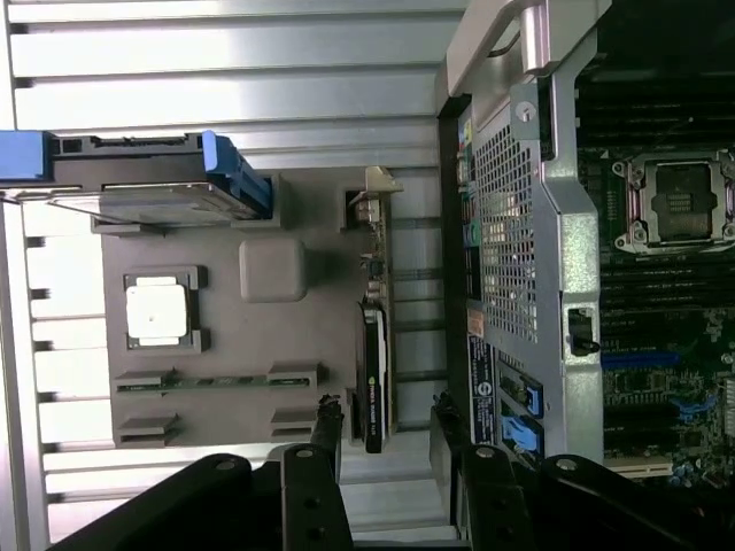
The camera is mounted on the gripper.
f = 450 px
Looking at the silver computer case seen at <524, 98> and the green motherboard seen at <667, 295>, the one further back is the green motherboard.
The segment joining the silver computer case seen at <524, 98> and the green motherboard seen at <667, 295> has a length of 23.1 cm.
